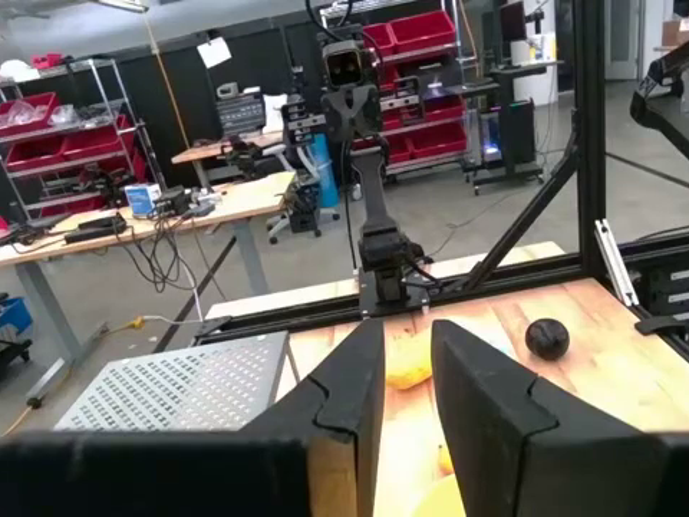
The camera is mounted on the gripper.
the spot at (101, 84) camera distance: 15.3 feet
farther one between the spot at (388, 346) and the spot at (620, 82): the spot at (620, 82)
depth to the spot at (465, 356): 0.3 feet
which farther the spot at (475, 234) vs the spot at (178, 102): the spot at (178, 102)
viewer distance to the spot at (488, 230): 10.8 feet
